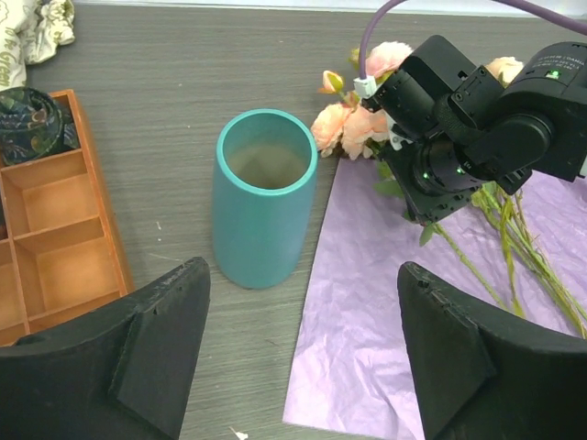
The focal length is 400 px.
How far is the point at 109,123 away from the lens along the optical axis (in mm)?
517

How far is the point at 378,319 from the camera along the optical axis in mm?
447

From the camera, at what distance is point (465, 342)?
8.4 centimetres

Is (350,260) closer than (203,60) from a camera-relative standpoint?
Yes

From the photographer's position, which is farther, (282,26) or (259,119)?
(282,26)

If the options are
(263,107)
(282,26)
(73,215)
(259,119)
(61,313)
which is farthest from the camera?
(282,26)

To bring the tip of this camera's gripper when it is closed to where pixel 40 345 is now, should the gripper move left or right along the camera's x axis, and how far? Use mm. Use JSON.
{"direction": "left", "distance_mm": 48}

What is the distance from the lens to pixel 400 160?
0.405 m

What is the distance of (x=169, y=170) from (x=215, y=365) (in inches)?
9.44

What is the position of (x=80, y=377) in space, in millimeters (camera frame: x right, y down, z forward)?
(-36, 26, 67)

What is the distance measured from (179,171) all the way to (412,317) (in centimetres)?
42.4

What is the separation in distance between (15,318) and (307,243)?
315 mm

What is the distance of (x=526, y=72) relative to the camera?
0.252m

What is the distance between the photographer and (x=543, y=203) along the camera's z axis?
538 millimetres

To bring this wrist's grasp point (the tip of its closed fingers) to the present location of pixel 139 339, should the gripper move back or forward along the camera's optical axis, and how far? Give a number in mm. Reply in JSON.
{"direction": "back", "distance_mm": 59}

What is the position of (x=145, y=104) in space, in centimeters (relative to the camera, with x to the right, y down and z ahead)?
(-19.7, -15.3, 53.5)

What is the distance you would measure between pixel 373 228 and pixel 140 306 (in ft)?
1.381

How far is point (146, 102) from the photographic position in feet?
1.762

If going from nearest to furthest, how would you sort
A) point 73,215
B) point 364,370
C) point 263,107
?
1. point 364,370
2. point 73,215
3. point 263,107

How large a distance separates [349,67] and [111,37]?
35.0cm

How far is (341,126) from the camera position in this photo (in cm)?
49.0

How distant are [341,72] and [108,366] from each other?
1.941 feet

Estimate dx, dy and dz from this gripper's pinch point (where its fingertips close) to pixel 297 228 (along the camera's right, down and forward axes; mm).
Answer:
(0, -11, 189)

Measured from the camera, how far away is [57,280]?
427 mm

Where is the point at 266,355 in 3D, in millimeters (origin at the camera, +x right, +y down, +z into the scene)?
(-28, 144, 423)

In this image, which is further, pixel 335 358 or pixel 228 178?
pixel 335 358

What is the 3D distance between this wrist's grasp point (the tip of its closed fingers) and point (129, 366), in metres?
0.076
